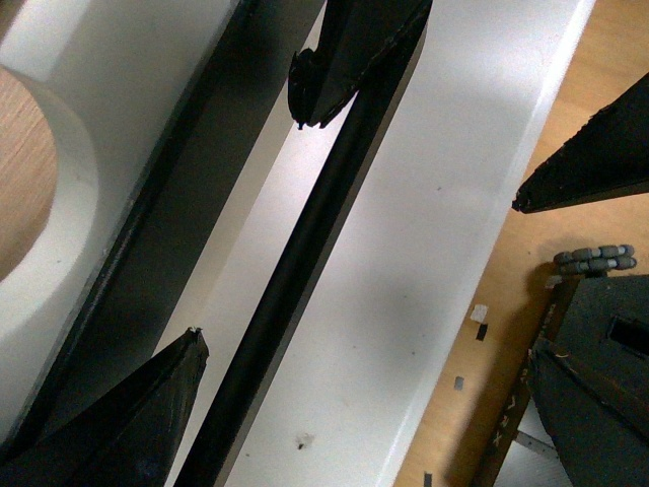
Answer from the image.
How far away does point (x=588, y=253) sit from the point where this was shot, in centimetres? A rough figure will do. Roughly 78 cm from the viewpoint.
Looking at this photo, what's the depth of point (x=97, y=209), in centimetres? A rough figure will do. The camera is 8 cm from point (x=97, y=209).
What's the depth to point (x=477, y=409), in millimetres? Close to 861 mm.
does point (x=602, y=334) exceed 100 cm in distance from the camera No
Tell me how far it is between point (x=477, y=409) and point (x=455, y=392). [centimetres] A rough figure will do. My estimate is 6 cm.
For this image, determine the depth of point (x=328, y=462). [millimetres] The camera is 228 mm from point (x=328, y=462).
